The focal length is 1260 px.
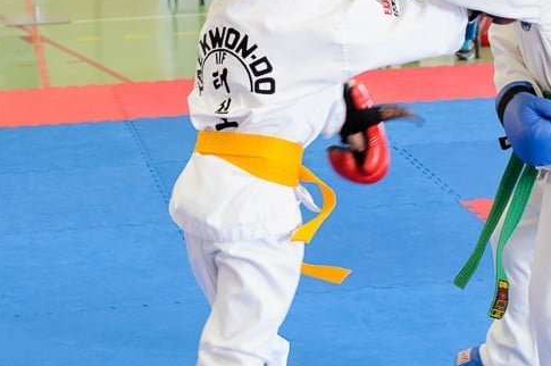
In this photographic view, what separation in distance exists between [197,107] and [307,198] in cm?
39

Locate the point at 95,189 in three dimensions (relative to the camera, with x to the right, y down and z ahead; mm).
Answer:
(-840, 28, 5986)

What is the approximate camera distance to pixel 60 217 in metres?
5.61

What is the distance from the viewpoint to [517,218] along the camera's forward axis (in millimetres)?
3412

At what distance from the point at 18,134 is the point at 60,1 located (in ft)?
15.8

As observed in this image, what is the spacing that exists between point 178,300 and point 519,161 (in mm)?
1613

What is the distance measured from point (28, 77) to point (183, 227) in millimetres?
5686

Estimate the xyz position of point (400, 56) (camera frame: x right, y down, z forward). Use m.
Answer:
(0.28, -0.29, 2.86)

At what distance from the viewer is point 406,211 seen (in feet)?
18.0

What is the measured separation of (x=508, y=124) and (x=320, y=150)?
3.46 m

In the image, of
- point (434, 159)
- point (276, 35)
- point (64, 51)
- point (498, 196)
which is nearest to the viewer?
point (276, 35)

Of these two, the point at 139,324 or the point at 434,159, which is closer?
the point at 139,324

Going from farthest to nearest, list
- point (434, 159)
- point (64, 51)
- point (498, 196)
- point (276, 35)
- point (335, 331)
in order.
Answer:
point (64, 51) → point (434, 159) → point (335, 331) → point (498, 196) → point (276, 35)

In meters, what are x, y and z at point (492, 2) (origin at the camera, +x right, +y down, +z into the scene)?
(0.49, -0.41, 2.84)

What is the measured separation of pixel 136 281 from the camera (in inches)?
190

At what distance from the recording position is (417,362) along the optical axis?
4.00 metres

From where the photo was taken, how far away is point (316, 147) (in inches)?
262

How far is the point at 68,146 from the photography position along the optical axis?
675 centimetres

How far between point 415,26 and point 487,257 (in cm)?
219

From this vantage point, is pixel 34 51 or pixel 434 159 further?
pixel 34 51

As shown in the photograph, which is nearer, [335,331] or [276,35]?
[276,35]

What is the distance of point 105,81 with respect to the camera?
8347mm

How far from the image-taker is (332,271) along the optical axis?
3261 mm
